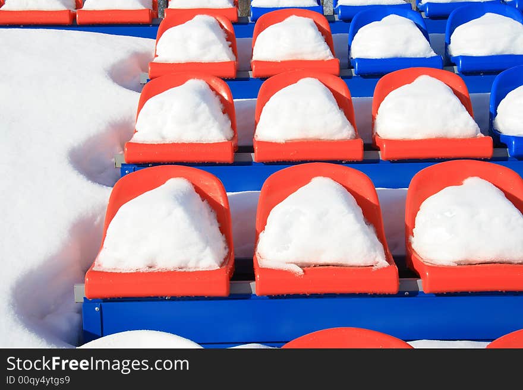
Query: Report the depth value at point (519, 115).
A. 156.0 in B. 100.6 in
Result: A. 156.0 in
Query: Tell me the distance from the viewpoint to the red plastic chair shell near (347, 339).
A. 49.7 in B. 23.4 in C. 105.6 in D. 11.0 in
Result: C. 105.6 in
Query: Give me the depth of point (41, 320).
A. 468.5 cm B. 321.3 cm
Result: B. 321.3 cm
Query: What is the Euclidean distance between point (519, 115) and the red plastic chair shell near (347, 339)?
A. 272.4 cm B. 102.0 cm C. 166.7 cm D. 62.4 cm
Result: C. 166.7 cm
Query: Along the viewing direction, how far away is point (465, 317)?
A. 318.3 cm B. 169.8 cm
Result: A. 318.3 cm
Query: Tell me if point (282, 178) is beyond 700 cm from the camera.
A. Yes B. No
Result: B. No
